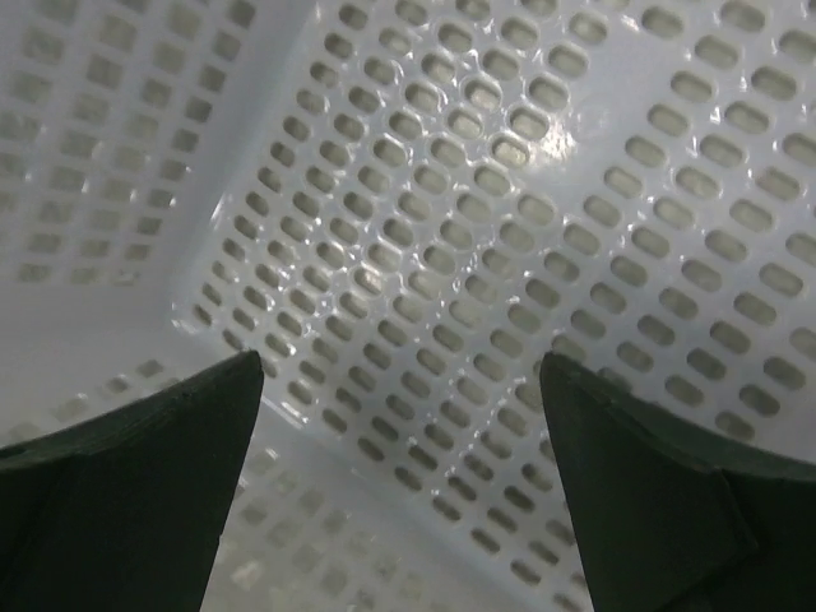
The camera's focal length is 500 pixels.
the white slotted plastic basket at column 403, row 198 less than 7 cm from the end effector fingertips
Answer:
yes
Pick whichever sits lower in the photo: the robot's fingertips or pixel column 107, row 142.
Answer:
the robot's fingertips
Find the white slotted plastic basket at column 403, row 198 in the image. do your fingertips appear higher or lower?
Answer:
lower
